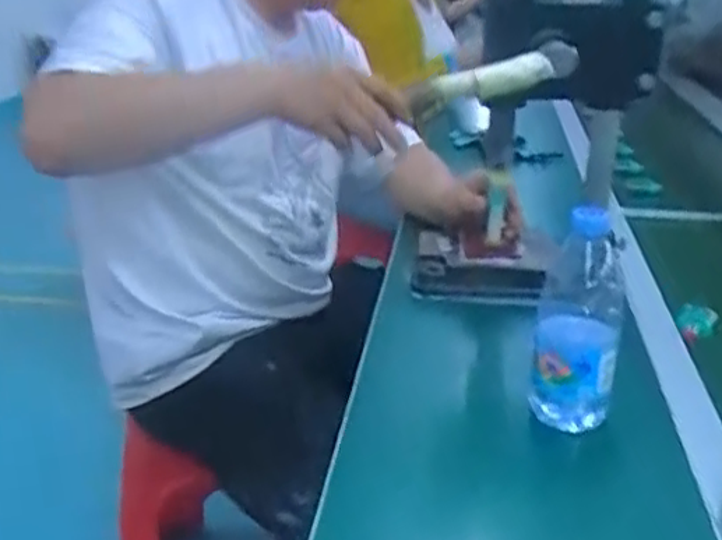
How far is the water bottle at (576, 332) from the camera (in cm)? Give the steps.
Edge pixels: (596, 206), (563, 432)
Actual size ≈ 20.1 cm
Size in the image = √((596 − 563)² + (432 − 206)²) = 228 px
Focal length ≈ 800 px
Depth = focal length × actual size ÷ size in the image = 800 × 20.1 ÷ 228 = 70.5 cm
